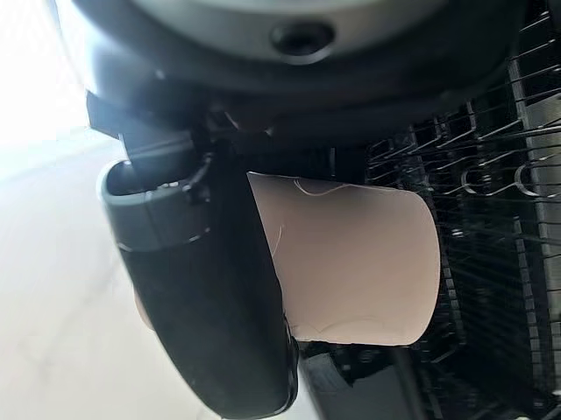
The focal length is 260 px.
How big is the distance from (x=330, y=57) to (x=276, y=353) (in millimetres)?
82

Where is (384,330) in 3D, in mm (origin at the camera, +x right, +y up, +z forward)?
(37, -40, 95)

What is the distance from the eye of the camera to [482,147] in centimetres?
31.7

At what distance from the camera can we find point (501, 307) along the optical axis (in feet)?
1.232

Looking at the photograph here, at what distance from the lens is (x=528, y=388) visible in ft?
1.216

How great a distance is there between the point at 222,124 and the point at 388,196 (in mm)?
67

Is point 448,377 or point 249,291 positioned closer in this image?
point 249,291

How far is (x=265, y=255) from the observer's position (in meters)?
0.081

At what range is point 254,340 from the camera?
78mm

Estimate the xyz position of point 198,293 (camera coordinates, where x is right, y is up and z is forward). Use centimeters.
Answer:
(-2.1, -1.9, 6.8)

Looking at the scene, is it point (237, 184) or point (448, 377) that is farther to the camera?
point (448, 377)

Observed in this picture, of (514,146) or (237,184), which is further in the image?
(514,146)

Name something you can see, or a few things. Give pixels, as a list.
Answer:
- mug (351, 262)

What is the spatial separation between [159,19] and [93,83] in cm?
2.1

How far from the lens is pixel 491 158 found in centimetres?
31.9

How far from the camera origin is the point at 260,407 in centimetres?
8.9

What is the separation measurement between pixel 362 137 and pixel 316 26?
3.0cm

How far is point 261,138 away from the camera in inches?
2.72
